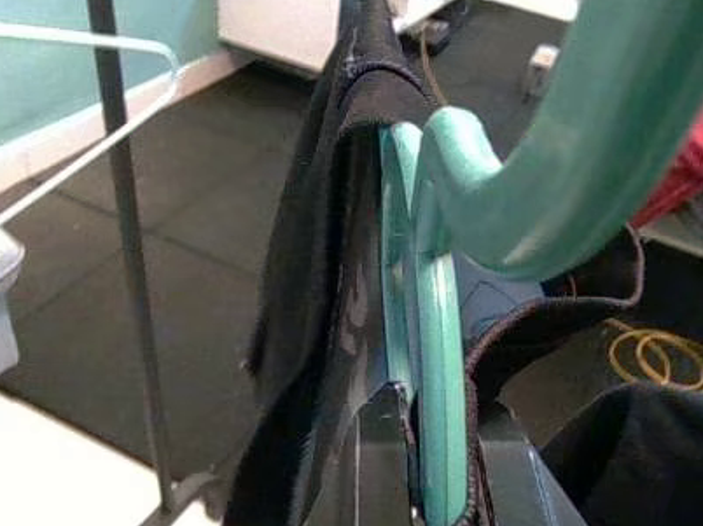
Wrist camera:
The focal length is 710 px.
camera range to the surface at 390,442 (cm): 8
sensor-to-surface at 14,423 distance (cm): 100
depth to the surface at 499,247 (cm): 6
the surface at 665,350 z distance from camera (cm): 132
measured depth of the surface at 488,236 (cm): 6
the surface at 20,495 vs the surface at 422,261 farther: surface at 20,495
